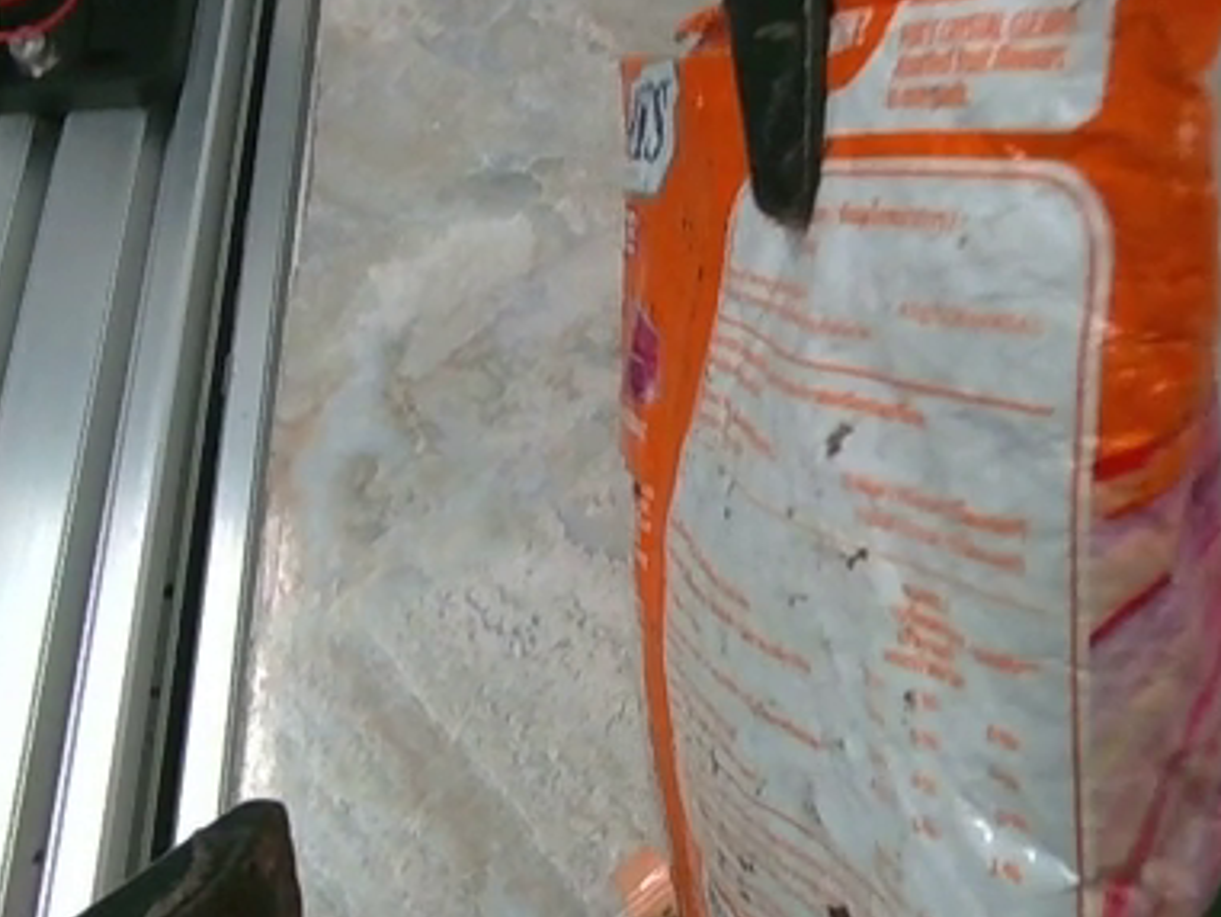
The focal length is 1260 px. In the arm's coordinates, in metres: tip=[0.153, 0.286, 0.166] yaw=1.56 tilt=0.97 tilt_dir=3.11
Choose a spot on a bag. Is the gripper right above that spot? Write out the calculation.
Bag: at (927, 437)
Where the gripper would land: (757, 864)
Offset right in the picture ≈ 0.009 m
Offset up in the picture ≈ 0.018 m
Picture right, in the arm's axes = (cos(yaw), sin(yaw)) = (cos(1.56), sin(1.56)) = (0.011, 1.000)
Picture up, in the arm's axes = (-sin(yaw), cos(yaw)) = (-1.000, 0.011)
Move = offset right × picture right + offset up × picture up = 0.009 × (0.011, 1.000) + 0.018 × (-1.000, 0.011) = (-0.018, 0.009) m
Target = tip + move = (0.153, 0.286) + (-0.018, 0.009) = (0.135, 0.295) m
Distance to move = √((-0.018)² + 0.009²) = 0.02012 m
Lined up (within 0.02 m)? 0.02012 ≥ 0.02, so no
